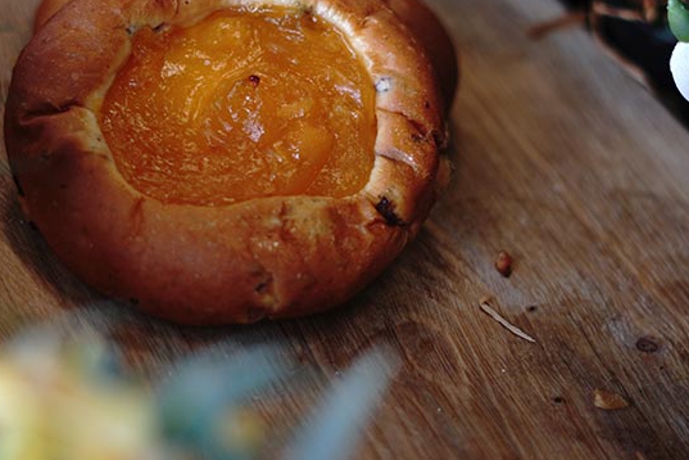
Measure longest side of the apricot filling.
Around 69 millimetres.

